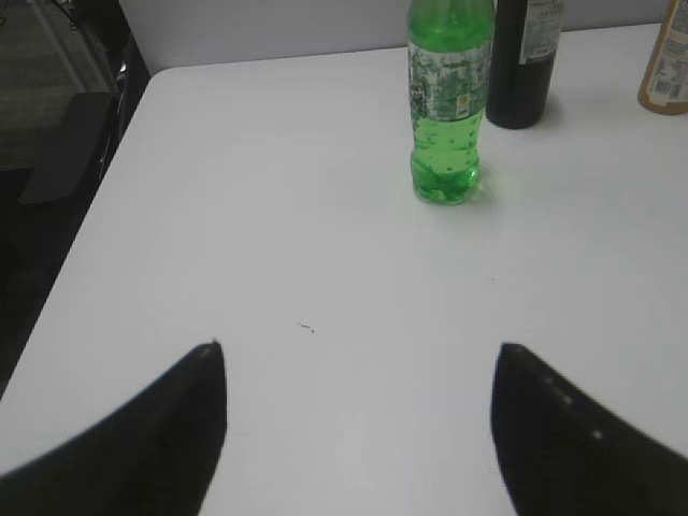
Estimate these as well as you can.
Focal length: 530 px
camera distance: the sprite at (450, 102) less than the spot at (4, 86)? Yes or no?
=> yes
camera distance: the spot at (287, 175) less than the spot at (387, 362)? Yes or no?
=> no
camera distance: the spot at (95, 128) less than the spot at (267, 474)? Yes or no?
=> no
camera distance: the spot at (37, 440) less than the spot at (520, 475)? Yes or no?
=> no
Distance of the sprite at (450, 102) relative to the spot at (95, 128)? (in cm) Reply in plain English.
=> ~48.5 centimeters
